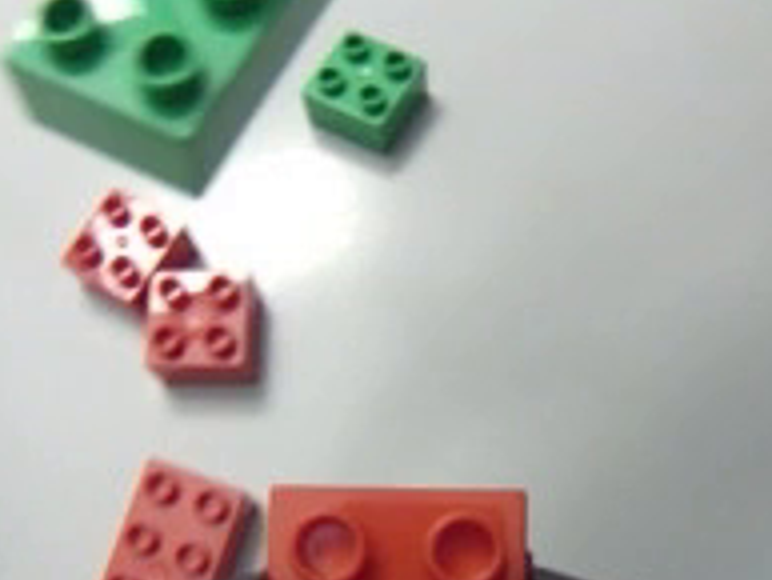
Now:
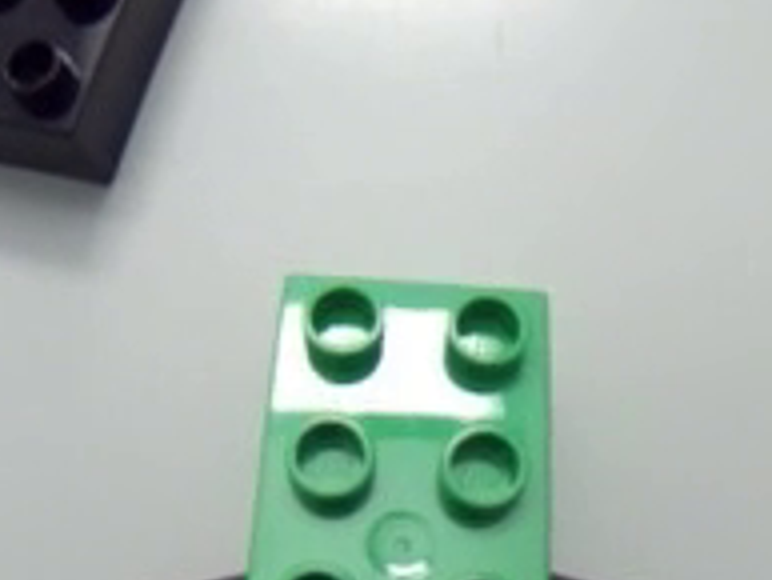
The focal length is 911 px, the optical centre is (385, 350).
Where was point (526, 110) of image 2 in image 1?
out of view
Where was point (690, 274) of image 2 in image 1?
out of view
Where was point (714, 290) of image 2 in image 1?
out of view
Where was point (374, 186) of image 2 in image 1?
out of view
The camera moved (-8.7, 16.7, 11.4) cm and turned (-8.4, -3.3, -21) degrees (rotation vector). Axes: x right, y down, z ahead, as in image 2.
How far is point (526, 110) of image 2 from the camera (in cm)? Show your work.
In image 1: out of view, so can't triangulate
Depth by eye ≈ 13.4 cm
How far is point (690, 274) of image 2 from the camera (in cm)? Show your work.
In image 1: out of view, so can't triangulate
Depth by eye ≈ 12.8 cm
